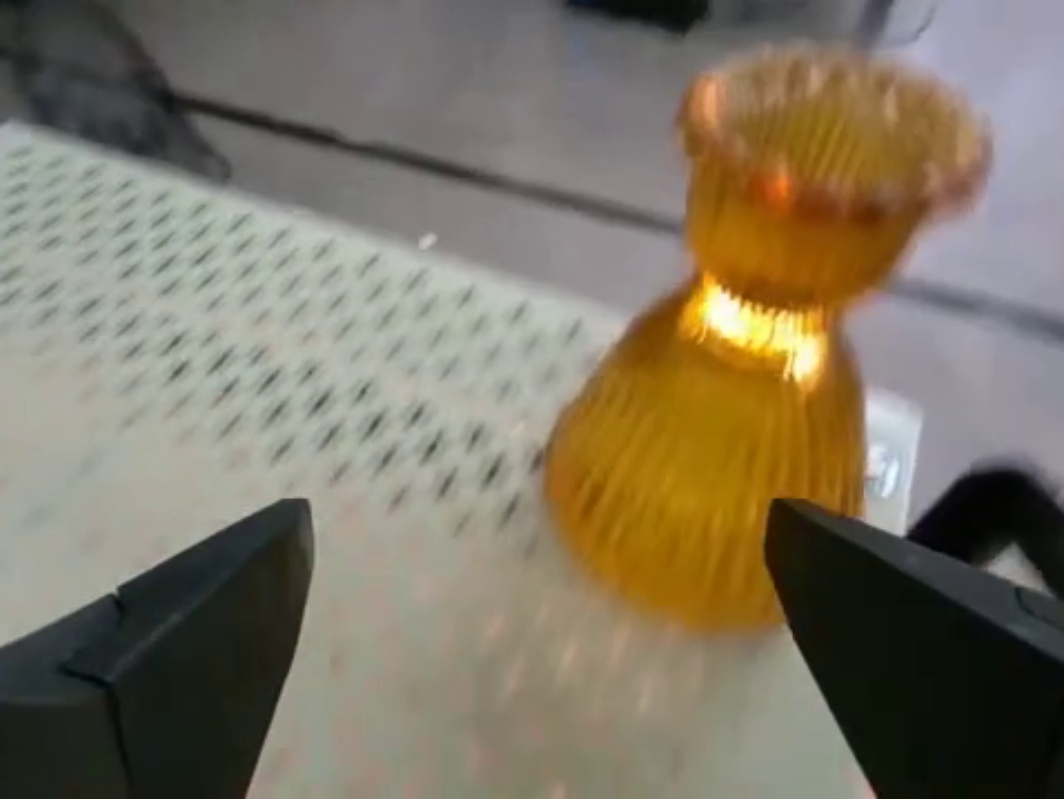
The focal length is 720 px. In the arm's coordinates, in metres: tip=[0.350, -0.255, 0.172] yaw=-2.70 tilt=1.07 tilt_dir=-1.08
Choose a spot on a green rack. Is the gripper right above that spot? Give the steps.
Green rack: at (141, 381)
Spot straight below the gripper: (561, 638)
Error right in the picture ≈ -0.105 m
Error up in the picture ≈ 0.068 m
Picture right, in the arm's axes = (cos(yaw), sin(yaw)) = (cos(-2.70), sin(-2.70)) = (-0.904, -0.427)
Picture up, in the arm's axes = (-sin(yaw), cos(yaw)) = (0.427, -0.904)
Move = error right × picture right + error up × picture up = -0.105 × (-0.904, -0.427) + 0.068 × (0.427, -0.904) = (0.124, -0.017) m
Target = tip + move = (0.350, -0.255) + (0.124, -0.017) = (0.474, -0.272) m
Length of the move = √(0.124² + (-0.017)²) = 0.125 m
Lined up (within 0.02 m)? 0.125 ≥ 0.02, so no
